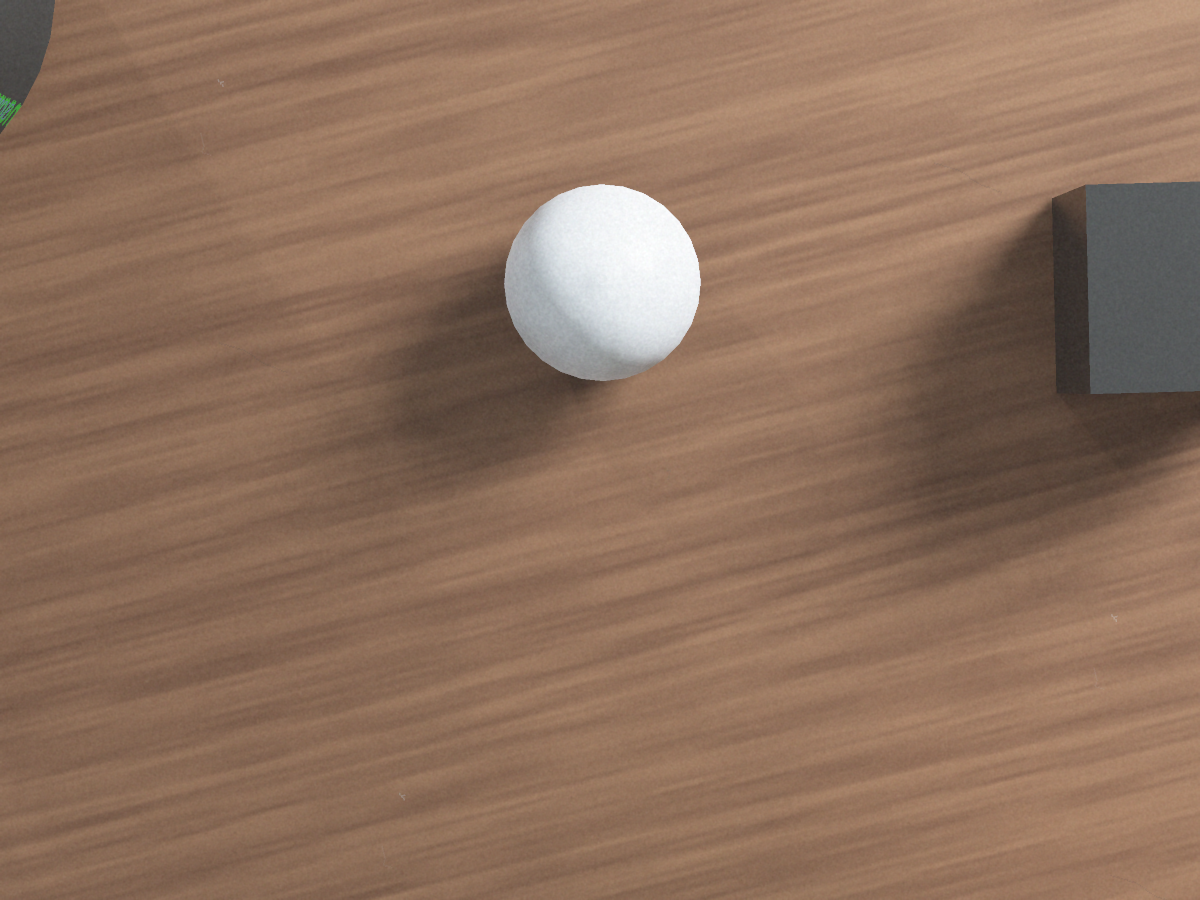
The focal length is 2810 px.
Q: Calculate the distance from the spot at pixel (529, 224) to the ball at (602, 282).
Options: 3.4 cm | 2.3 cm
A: 2.3 cm
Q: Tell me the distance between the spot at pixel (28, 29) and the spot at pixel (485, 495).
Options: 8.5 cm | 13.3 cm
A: 13.3 cm
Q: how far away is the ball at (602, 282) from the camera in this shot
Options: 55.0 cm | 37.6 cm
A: 55.0 cm
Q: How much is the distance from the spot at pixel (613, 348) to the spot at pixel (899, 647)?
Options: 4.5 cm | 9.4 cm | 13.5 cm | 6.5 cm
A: 9.4 cm
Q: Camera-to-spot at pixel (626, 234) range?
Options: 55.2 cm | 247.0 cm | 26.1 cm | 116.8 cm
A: 55.2 cm
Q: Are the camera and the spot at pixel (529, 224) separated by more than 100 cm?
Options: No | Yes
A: No
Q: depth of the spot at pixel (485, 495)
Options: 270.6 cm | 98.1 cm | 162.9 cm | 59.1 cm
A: 59.1 cm
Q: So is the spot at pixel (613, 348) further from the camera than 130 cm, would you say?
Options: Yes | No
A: No
